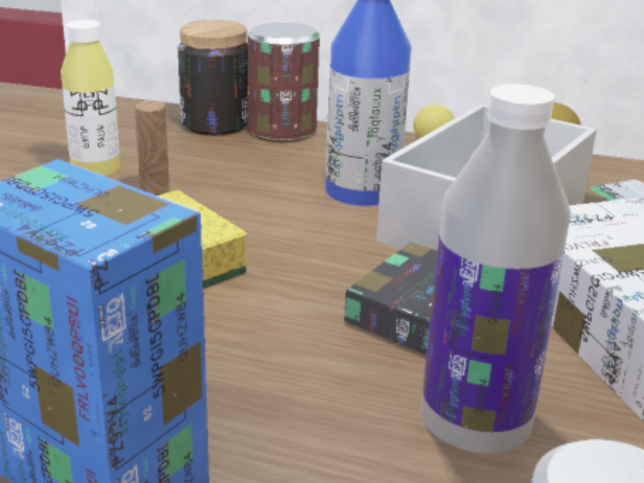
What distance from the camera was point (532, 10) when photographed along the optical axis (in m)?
1.102

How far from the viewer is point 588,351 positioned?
1.873ft

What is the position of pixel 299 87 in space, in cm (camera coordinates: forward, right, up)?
(87.3, -2.3, 15.6)

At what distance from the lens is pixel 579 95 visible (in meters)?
1.134

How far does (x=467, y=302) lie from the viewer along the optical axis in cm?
45.5

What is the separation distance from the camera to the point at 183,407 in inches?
16.48

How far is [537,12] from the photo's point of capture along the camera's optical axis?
110.1 cm

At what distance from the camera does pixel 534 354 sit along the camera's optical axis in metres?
0.471

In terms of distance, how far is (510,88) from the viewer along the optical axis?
1.433 feet

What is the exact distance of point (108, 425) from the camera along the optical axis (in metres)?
0.375

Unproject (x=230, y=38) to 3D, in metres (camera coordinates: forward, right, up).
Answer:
(0.867, -0.093, 0.205)

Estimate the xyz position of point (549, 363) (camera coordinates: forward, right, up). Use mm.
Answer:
(573, 146, -78)
